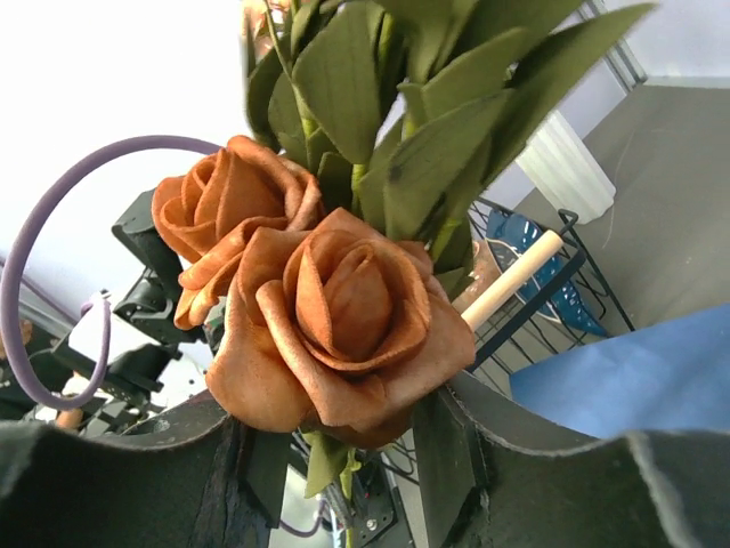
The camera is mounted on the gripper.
Which is closer to where the photo was taken from, pixel x=78, y=525 or pixel x=662, y=364?

Pixel x=78, y=525

Which is closer to where the photo was taken from, pixel x=83, y=256 or pixel x=48, y=23?

Pixel x=48, y=23

Which is closer to where the photo was taken from, pixel x=379, y=29 or pixel x=712, y=235?

Pixel x=379, y=29

is pixel x=681, y=379 closer than 8.3 inches to the camera

No

Between pixel x=712, y=235 and pixel x=379, y=29, what's the distance in inches? No need to be exact.

22 inches

Please compute the straight-line distance between pixel x=78, y=525 and pixel x=681, y=379. Give it in inches. No need to be exact.

20 inches

